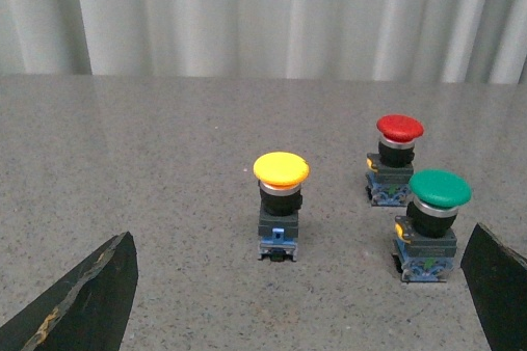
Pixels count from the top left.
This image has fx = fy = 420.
For the fingertips to be even with the yellow button at column 280, row 204, the arm must advance 154 mm.
